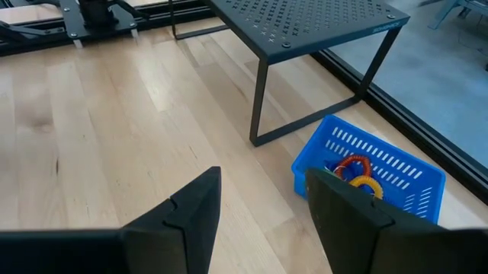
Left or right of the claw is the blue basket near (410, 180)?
For the blue basket near (410, 180), it's right.
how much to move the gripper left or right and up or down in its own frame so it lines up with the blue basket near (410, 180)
Move 204 mm right and 108 mm down.
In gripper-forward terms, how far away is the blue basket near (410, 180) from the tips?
180 mm.
